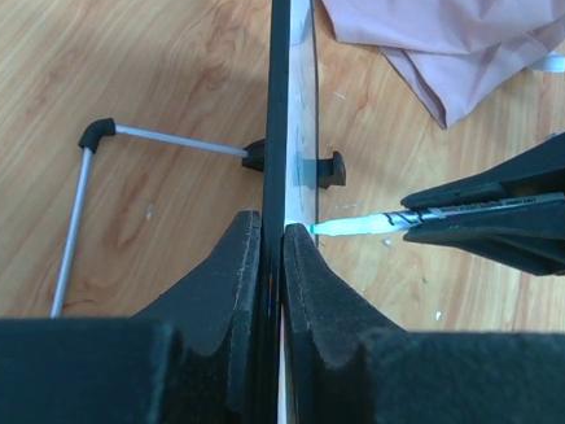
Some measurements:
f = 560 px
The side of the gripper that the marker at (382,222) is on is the right.
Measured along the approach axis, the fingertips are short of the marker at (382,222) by 7.3 centimeters.
